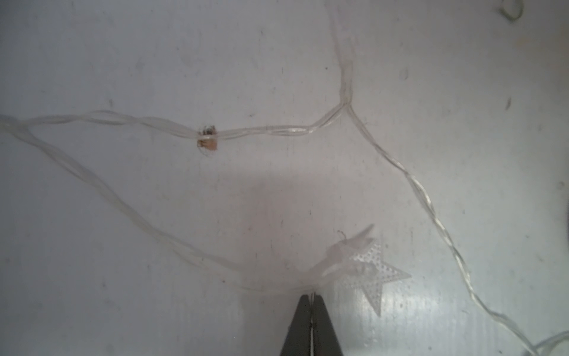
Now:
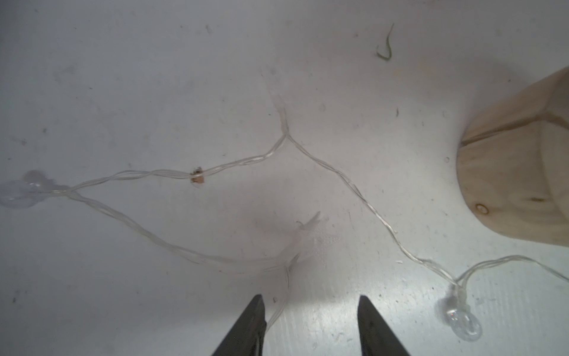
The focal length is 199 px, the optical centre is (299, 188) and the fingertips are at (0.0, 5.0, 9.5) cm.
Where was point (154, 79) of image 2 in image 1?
out of view
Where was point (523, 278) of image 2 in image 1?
out of view
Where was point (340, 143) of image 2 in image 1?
[420, 132]
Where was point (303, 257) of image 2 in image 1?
[339, 283]
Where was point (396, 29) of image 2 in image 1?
out of view
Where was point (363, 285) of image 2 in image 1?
[410, 332]
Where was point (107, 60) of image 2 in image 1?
out of view
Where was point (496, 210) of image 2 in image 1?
out of view
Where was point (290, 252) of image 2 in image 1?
[324, 273]
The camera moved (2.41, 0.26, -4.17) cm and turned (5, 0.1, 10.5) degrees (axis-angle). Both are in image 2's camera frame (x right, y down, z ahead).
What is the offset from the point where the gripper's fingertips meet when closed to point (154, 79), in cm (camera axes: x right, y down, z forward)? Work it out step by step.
In image 1: out of view, so can't triangulate
Depth by eye ≈ 14.1 cm
Right of the camera ≈ -10.3 cm
Down from the camera ≈ -7.3 cm
Offset = (right, down, depth) − fingertips = (-10.3, -7.3, 14.1) − (0.0, 5.0, 9.5) = (-10.3, -12.3, 4.6) cm
Would closing now pinch that exact spot? no
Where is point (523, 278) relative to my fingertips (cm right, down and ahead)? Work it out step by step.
In image 1: out of view, so can't triangulate
Depth by eye ≈ 13.8 cm
Right of the camera ≈ 15.6 cm
Down from the camera ≈ 5.8 cm
Offset = (right, down, depth) − fingertips = (15.6, 5.8, 13.8) − (0.0, 5.0, 9.5) = (15.6, 0.8, 4.3) cm
Would closing now pinch that exact spot? no
